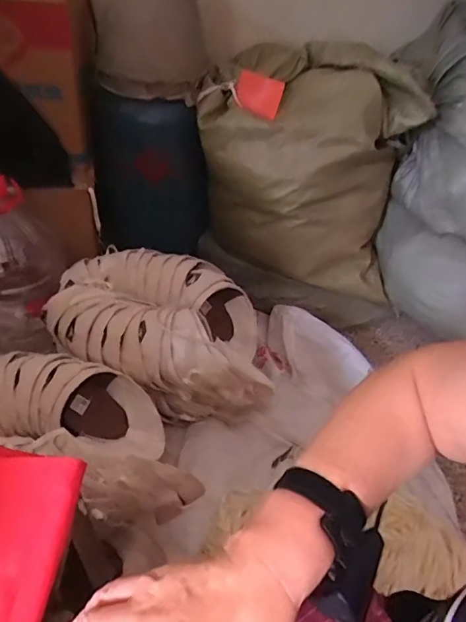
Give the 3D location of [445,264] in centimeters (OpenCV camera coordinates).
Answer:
(53.3, -11.6, 116.8)

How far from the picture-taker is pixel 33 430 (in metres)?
0.733

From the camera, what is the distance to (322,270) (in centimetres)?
125.7

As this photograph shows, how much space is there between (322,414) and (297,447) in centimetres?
9.4

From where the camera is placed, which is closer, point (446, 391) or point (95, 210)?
point (446, 391)

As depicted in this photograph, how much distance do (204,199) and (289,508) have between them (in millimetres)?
1019

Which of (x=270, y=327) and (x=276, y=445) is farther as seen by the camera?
(x=270, y=327)

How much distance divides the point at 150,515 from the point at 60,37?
2.858 feet

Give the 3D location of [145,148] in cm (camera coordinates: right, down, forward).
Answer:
(-22.2, -41.4, 118.6)

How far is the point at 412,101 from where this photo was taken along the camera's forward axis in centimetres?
103.0

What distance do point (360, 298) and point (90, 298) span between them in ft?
2.457

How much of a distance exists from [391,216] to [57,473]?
1135mm

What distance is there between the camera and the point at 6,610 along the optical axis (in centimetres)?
33.8

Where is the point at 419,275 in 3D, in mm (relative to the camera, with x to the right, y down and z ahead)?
(477, -92, 1193)

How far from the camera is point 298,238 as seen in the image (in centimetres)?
119.2

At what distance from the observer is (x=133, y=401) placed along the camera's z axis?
2.715 feet

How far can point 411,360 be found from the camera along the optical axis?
39.1 cm

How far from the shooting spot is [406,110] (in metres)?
1.058

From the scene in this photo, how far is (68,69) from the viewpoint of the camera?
94.7 centimetres

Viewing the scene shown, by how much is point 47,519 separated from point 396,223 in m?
1.163

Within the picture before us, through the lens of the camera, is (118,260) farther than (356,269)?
No

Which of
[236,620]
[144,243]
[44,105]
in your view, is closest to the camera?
[236,620]

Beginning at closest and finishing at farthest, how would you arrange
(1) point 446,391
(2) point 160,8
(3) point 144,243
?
(1) point 446,391, (2) point 160,8, (3) point 144,243
